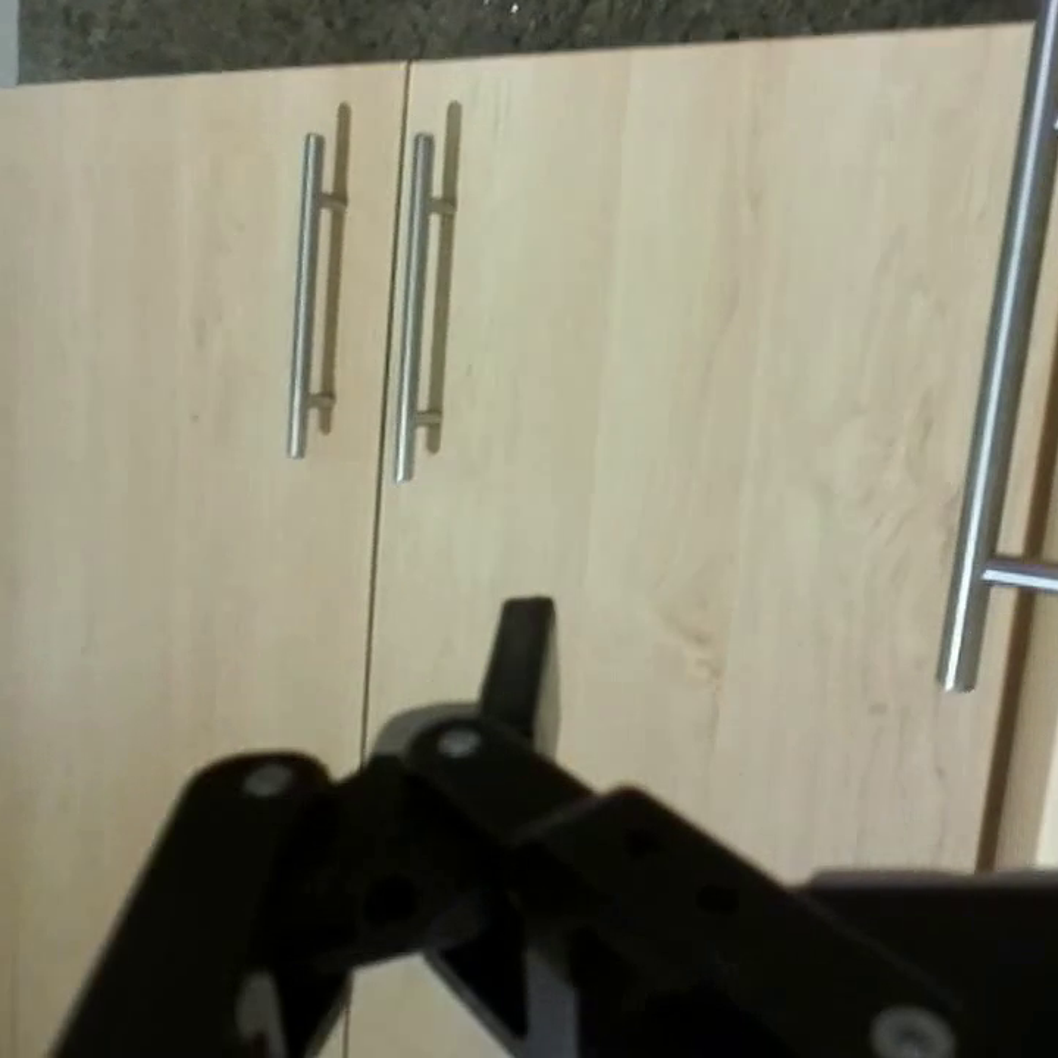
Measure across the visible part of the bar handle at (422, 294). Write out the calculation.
Actual size ≈ 20.3 cm
Edge pixels: (412, 477), (431, 135)
Size in the image = √((431 − 412)² + (477 − 135)²) = 343 px
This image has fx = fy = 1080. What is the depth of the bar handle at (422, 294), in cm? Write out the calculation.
Distance = focal length × actual size / size in the image = 1080 × 20.3 / 343 = 63.9 cm
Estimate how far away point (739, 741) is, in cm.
57.1
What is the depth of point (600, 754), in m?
0.62
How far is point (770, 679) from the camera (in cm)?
55.9
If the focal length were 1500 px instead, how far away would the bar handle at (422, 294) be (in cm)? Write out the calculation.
Distance = focal length × actual size / size in the image = 1500 × 20.3 / 343 = 88.8 cm
